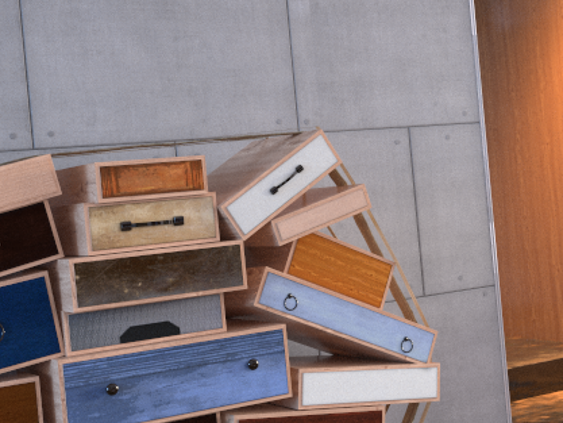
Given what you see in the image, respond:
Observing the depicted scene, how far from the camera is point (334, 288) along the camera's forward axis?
391cm

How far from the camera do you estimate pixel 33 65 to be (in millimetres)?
4210

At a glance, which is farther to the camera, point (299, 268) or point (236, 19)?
point (236, 19)

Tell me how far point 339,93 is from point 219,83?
504 millimetres

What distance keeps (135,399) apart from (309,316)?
0.60 metres

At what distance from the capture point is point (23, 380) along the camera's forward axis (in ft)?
11.4

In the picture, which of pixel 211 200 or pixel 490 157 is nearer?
pixel 211 200

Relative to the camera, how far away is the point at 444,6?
4.95 m

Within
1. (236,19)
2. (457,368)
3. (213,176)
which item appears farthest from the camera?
(457,368)

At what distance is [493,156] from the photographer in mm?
6807

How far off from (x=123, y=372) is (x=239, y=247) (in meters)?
0.49

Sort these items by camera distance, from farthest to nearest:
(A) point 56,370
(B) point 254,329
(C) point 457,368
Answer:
(C) point 457,368 → (B) point 254,329 → (A) point 56,370

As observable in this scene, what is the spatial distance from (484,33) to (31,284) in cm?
397

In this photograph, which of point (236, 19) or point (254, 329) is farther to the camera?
point (236, 19)

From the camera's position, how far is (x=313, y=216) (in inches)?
149

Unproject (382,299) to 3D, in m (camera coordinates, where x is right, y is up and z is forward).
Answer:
(0.34, -0.29, 3.99)

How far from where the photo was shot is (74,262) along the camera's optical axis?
345cm

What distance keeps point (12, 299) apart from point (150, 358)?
1.38ft

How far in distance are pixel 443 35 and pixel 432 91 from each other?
0.24 meters

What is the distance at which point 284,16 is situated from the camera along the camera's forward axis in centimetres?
463

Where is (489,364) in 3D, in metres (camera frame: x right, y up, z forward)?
(0.88, -0.65, 5.00)

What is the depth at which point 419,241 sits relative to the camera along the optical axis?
16.0ft

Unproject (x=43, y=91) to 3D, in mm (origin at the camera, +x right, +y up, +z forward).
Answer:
(-798, 410, 4222)
